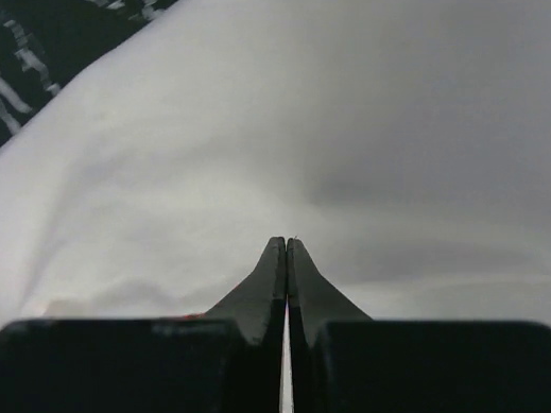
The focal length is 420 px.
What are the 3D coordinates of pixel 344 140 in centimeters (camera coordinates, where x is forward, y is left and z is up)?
(15.6, -2.6, 2.5)

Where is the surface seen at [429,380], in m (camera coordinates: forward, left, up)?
(0.031, -0.012, -0.013)

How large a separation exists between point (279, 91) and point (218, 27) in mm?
35

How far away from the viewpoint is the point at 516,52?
0.393 feet

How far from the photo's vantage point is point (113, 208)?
0.761 ft

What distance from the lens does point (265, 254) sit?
13.0 cm

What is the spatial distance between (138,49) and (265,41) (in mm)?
62

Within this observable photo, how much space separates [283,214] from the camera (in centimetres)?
18.2

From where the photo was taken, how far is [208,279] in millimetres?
221

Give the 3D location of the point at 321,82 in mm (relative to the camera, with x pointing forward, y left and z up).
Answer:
(151, -17, 46)

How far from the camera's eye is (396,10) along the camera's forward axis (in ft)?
0.425

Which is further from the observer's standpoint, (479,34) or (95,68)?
(95,68)

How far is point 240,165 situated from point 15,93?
145 mm

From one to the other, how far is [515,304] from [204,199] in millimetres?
138

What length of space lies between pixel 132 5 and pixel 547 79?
158 millimetres

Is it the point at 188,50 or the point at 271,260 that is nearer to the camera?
the point at 271,260

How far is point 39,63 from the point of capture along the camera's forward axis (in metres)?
0.212

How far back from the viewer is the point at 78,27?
0.191 metres

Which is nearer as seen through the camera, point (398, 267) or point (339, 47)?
point (339, 47)

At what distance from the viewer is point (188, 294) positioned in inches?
9.23

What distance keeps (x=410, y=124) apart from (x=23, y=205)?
24.5cm

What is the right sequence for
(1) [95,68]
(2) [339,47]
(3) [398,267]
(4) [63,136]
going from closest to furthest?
(2) [339,47] < (3) [398,267] < (1) [95,68] < (4) [63,136]

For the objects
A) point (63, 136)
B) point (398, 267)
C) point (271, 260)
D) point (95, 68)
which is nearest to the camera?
point (271, 260)
